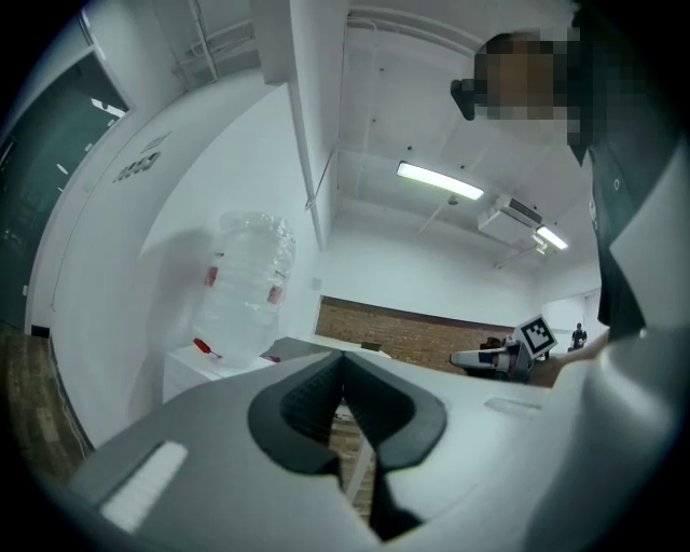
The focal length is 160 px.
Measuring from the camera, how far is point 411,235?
277.7cm

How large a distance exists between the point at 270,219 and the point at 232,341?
33.9 centimetres

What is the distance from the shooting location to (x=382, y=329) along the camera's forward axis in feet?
8.06

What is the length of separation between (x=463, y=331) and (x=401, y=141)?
3.15m

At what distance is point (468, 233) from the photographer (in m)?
2.48

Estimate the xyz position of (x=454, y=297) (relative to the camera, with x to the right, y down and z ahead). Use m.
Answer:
(1.961, 0.401, 2.481)

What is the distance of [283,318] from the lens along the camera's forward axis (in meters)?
1.36

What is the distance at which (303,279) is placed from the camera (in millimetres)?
1824

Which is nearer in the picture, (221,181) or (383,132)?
(221,181)

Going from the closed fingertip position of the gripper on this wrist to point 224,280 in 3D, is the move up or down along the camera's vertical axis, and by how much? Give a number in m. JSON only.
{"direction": "up", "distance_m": 0.036}

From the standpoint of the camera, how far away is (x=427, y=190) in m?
2.09

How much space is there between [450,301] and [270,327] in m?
2.90

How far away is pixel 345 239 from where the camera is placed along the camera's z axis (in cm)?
270.1

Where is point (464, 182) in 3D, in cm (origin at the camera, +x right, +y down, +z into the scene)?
(137.7, -102.7, 142.8)

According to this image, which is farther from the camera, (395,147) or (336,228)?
(336,228)

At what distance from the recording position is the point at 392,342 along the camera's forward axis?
2.40 m

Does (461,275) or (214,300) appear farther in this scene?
(461,275)

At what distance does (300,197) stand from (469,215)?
106.70 inches

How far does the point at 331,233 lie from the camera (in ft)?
8.94

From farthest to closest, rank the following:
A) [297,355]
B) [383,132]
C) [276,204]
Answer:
[383,132]
[297,355]
[276,204]

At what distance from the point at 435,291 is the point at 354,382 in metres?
2.88

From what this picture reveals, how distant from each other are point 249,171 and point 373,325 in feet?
8.01

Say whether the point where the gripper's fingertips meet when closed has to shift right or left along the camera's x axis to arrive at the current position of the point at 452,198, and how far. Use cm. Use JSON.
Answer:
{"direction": "right", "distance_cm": 139.5}

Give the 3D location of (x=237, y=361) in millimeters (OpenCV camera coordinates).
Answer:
(-278, 236, 363)

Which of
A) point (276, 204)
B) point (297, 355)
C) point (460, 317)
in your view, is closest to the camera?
point (276, 204)

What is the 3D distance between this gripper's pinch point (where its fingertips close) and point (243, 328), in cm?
38.4

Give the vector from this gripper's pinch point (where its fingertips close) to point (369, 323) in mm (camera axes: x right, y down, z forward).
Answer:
(429, 735, 2366)
